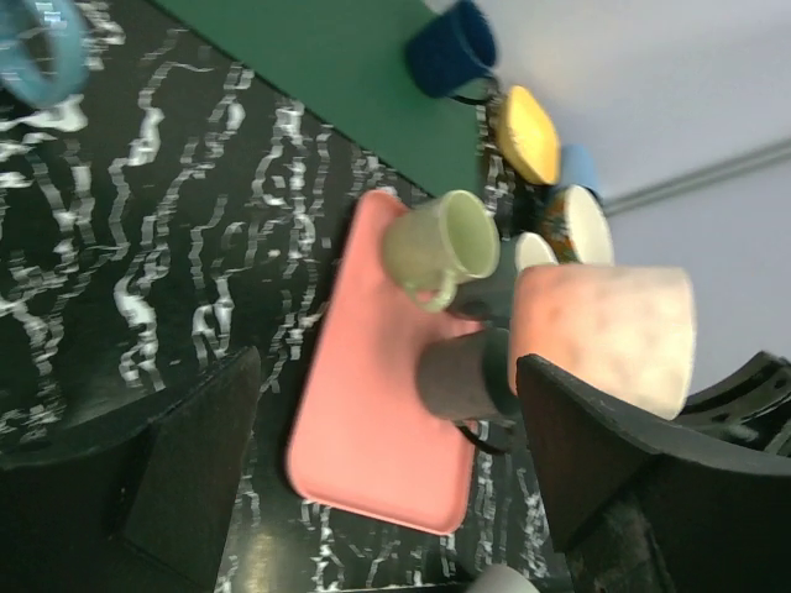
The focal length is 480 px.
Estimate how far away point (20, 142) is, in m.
0.293
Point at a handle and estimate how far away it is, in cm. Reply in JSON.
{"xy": [443, 297], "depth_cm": 42.7}
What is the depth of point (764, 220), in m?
0.829
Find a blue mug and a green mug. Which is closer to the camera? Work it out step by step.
Blue mug: pixel (454, 52), depth ≈ 55.5 cm
Green mug: pixel (440, 246), depth ≈ 44.5 cm
Comparison: 44.5 < 55.5
Answer: green mug
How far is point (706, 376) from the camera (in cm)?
81.4
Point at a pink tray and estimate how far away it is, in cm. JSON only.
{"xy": [368, 454], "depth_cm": 43.2}
